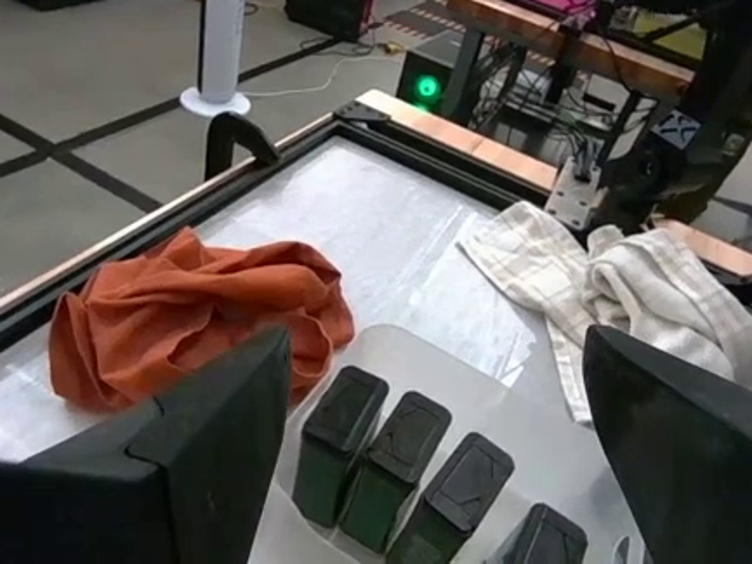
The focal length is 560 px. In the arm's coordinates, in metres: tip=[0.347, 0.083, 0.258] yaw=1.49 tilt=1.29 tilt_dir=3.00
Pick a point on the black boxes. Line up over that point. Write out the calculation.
Black boxes: at (407, 459)
Where the gripper would land: below the image
Error right in the image: about 0.036 m
Error up in the image: about 0.099 m
Image right, in the arm's axes = (cos(yaw), sin(yaw)) = (cos(1.49), sin(1.49)) = (0.081, 0.997)
Image up, in the arm's axes = (-sin(yaw), cos(yaw)) = (-0.997, 0.081)
Move = error right * image right + error up * image up = 0.036 * (0.081, 0.997) + 0.099 * (-0.997, 0.081) = (-0.096, 0.044) m
Target = tip + move = (0.347, 0.083) + (-0.096, 0.044) = (0.251, 0.127) m
Distance to move = sqrt((-0.096)^2 + 0.044^2) = 0.106 m
Lined up before moving (within 0.02 m)? 0.106 >= 0.02, so no
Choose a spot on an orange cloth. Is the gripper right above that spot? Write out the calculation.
Orange cloth: at (190, 314)
Where the gripper would land: below the image
Error right in the image: about -0.106 m
Error up in the image: about 0.204 m
Image right, in the arm's axes = (cos(yaw), sin(yaw)) = (cos(1.49), sin(1.49)) = (0.081, 0.997)
Image up, in the arm's axes = (-sin(yaw), cos(yaw)) = (-0.997, 0.081)
Move = error right * image right + error up * image up = -0.106 * (0.081, 0.997) + 0.204 * (-0.997, 0.081) = (-0.212, -0.089) m
Target = tip + move = (0.347, 0.083) + (-0.212, -0.089) = (0.135, -0.006) m
Distance to move = sqrt((-0.212)^2 + (-0.089)^2) = 0.230 m
Lined up (within 0.02 m)? 0.230 >= 0.02, so no
